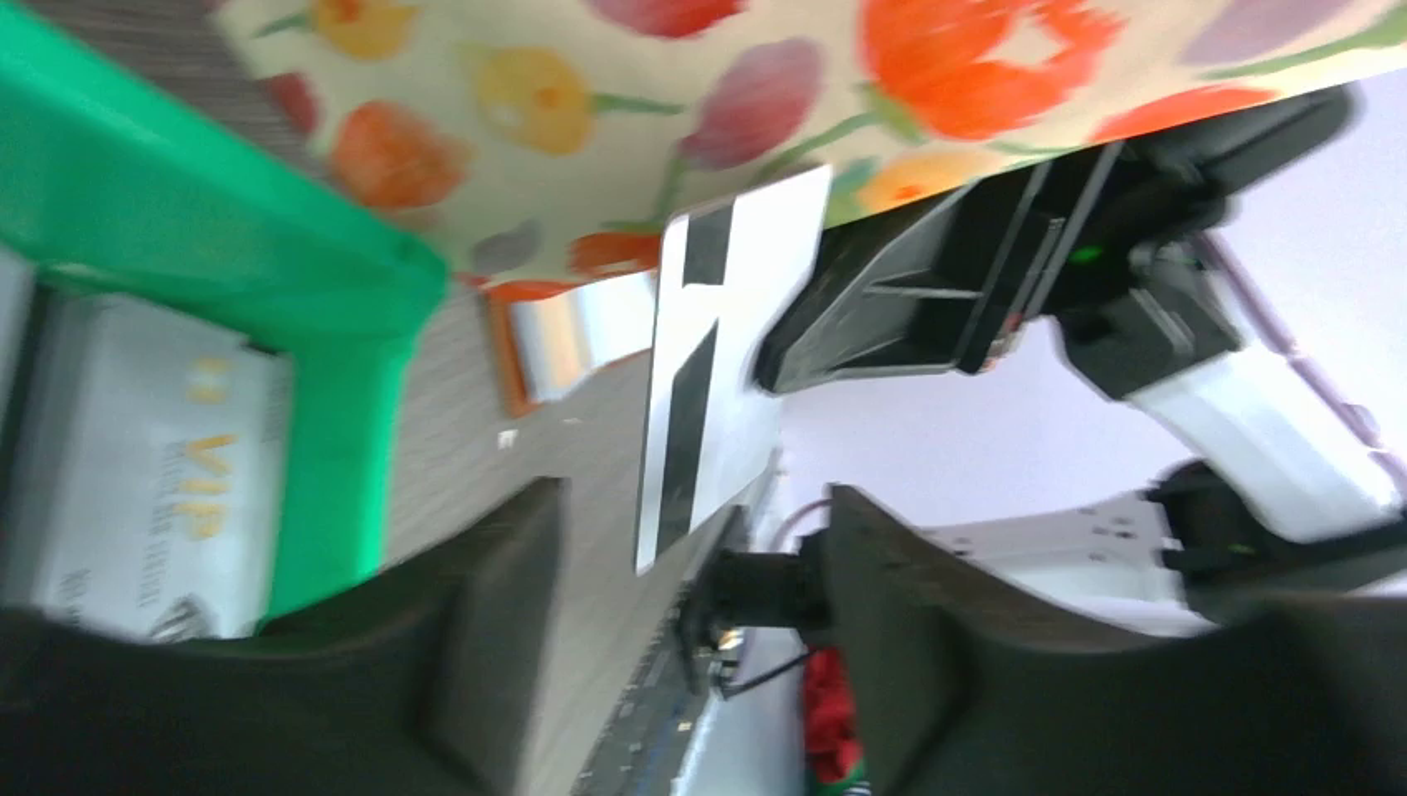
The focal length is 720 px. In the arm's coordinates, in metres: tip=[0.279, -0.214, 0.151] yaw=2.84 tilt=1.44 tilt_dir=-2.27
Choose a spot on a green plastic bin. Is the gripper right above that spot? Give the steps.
Green plastic bin: pixel (153, 211)
Going straight down, the gripper lands at: (657, 490)
Error right in the picture ≈ -0.064 m
Error up in the picture ≈ 0.046 m
Picture right, in the arm's axes = (cos(yaw), sin(yaw)) = (cos(2.84), sin(2.84)) = (-0.955, 0.297)
Picture up, in the arm's axes = (-sin(yaw), cos(yaw)) = (-0.297, -0.955)
Move = error right · picture right + error up · picture up = -0.064 · (-0.955, 0.297) + 0.046 · (-0.297, -0.955) = (0.047, -0.063) m
Goal = tip + move = (0.279, -0.214) + (0.047, -0.063) = (0.326, -0.277) m
Distance to move = √(0.047² + (-0.063)²) = 0.079 m
Lined up (within 0.02 m)? 0.079 ≥ 0.02, so no
